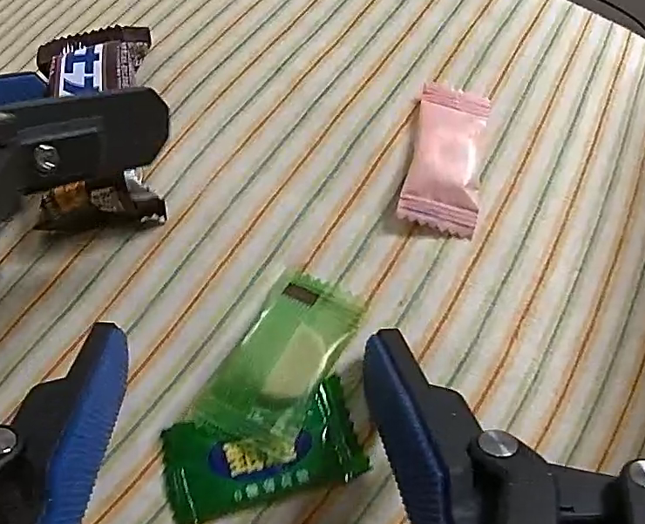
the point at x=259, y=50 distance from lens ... 17.5 centimeters
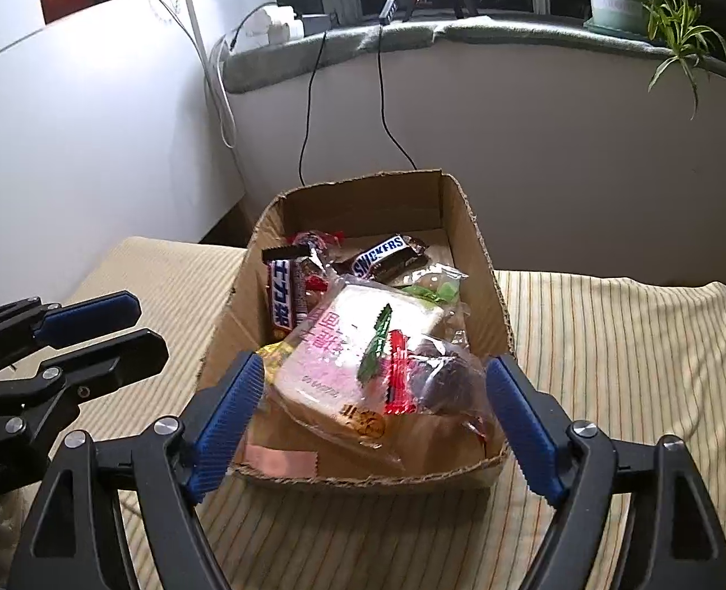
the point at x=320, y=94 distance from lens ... 51.6 centimeters
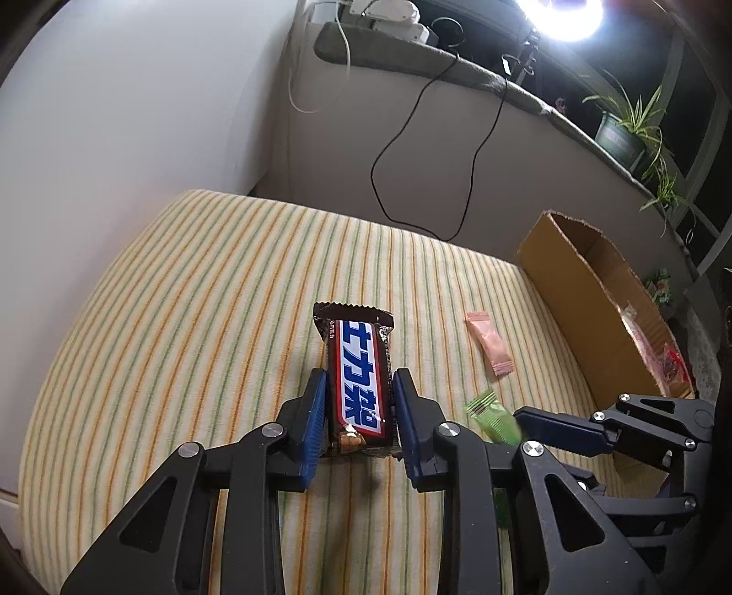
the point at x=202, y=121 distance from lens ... 22.2 centimeters
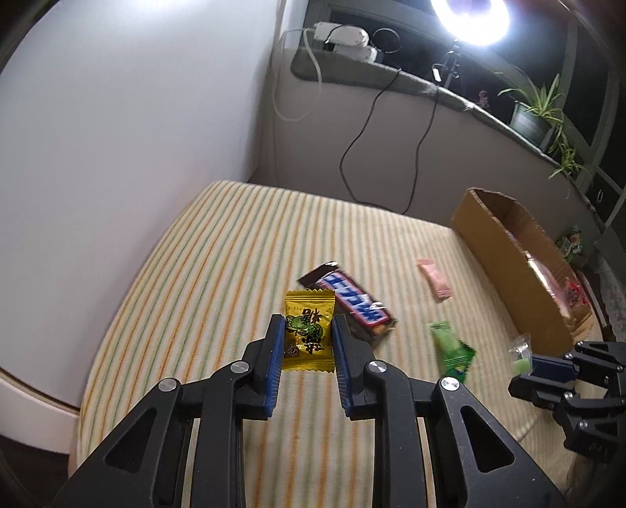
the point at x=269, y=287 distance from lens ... 18.9 centimeters
